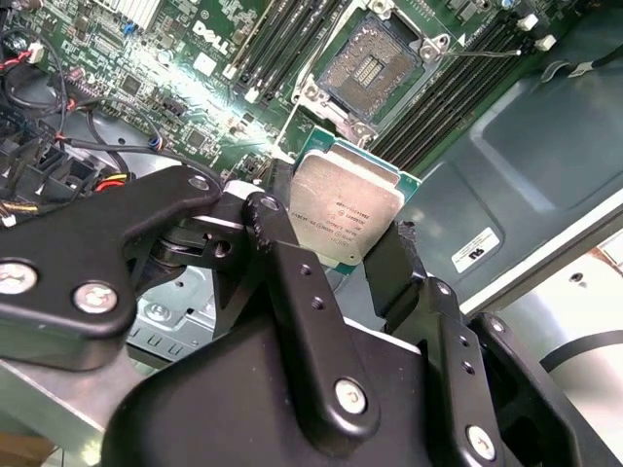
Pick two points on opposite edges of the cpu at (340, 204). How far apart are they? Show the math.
True size ≈ 4.3 cm
Opposite edges: (291, 178), (386, 229)
Size in pixels = √((386 − 291)² + (229 − 178)²) = 108 px
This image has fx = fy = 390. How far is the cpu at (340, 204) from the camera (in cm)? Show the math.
Distance = focal length × true size / size in pixels = 390 × 4.3 / 108 = 15.5 cm
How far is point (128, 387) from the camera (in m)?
0.062
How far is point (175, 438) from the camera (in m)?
0.052
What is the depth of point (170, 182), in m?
0.099
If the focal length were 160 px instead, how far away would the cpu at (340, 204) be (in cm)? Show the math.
Distance = focal length × true size / size in pixels = 160 × 4.3 / 108 = 6.4 cm
